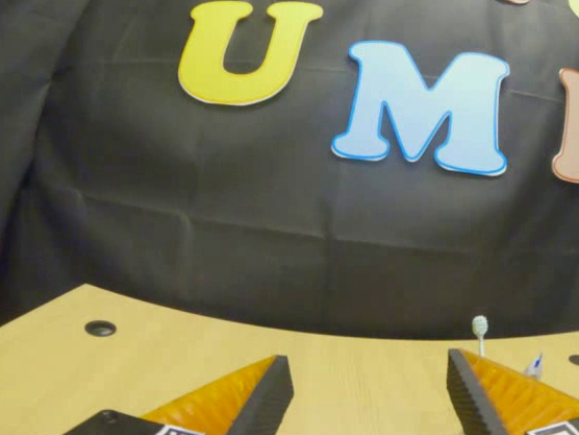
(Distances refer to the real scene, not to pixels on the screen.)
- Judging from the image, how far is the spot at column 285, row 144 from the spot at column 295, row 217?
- 19.1 centimeters
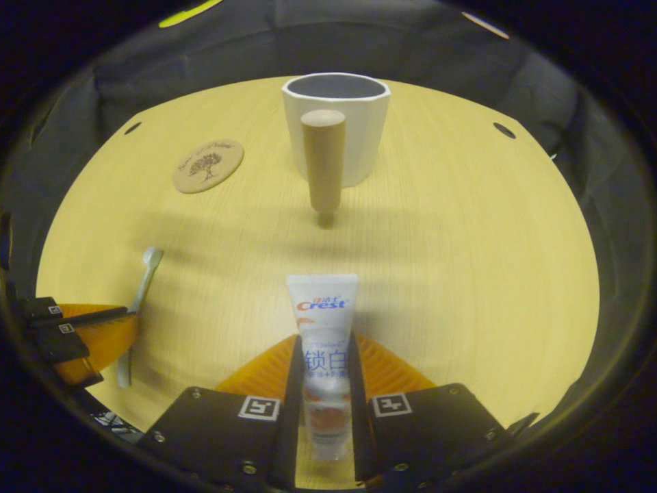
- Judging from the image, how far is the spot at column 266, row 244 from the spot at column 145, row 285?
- 13.3 centimeters
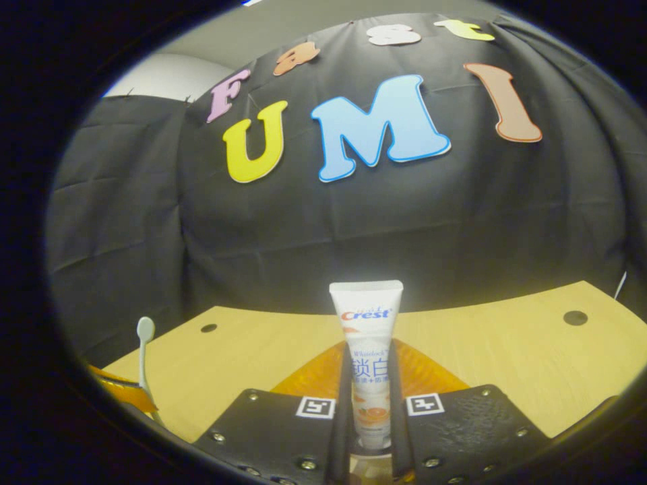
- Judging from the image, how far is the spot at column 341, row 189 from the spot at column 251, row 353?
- 46.7 centimeters
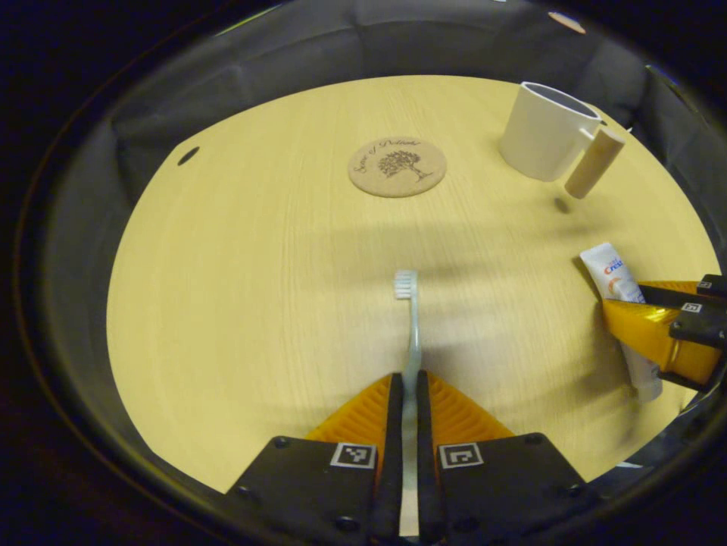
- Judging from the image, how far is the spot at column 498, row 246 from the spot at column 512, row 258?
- 1.7 centimeters
